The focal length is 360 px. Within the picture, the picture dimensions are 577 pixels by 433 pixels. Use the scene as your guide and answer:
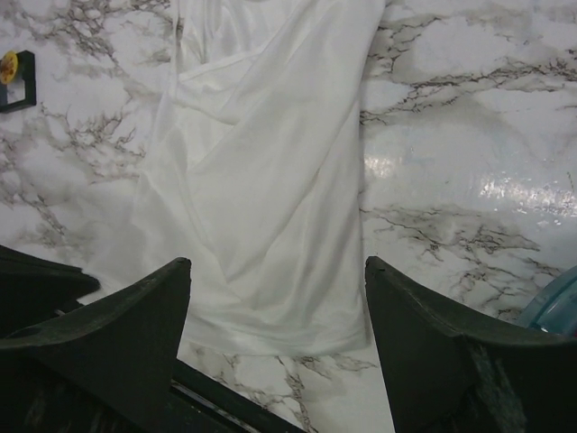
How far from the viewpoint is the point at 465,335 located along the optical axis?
0.222 feet

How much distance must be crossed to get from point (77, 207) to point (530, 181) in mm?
459

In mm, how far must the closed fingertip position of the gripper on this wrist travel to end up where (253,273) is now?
161

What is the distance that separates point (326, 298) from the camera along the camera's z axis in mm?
298

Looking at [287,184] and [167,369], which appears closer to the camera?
[167,369]

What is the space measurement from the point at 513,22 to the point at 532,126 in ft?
0.246

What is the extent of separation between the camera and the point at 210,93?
343 mm

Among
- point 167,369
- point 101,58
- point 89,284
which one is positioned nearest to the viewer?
point 167,369

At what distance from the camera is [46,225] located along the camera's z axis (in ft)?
1.465

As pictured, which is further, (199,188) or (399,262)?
(199,188)

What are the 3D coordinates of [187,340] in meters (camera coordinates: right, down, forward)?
(-0.104, 0.123, 0.357)

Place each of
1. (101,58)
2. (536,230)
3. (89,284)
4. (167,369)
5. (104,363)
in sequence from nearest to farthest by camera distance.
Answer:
(104,363) → (167,369) → (536,230) → (89,284) → (101,58)

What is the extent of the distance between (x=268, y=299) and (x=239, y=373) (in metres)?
0.079

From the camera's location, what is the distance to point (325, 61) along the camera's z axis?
0.949 feet

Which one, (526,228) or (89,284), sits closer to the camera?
(526,228)

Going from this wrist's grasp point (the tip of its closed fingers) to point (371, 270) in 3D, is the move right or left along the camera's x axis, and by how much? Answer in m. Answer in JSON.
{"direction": "right", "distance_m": 0.037}

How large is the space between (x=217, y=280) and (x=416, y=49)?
263 millimetres

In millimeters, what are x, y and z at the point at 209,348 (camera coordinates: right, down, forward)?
(-80, 128, 346)

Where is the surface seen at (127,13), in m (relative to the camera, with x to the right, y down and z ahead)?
(-0.182, -0.227, 0.389)

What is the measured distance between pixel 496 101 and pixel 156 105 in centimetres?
31.5

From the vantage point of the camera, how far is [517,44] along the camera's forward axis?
243 mm

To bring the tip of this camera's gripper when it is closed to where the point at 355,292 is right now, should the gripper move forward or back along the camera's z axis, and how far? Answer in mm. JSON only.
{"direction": "forward", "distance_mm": 139}

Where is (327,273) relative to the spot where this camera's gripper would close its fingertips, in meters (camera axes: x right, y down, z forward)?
(0.037, 0.027, 0.149)

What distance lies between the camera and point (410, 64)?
0.271 m

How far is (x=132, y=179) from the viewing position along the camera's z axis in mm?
386

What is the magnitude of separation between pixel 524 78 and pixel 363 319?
211 mm

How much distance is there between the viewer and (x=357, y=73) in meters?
0.280
